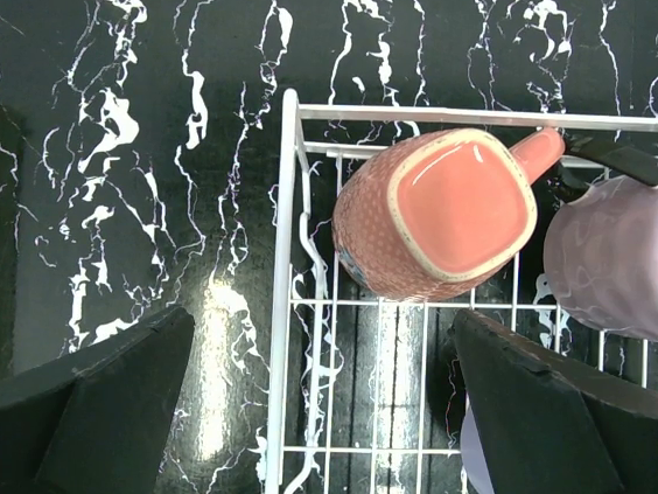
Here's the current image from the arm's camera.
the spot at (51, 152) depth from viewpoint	11.9 inches
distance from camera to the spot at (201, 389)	11.7 inches
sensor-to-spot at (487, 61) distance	12.4 inches
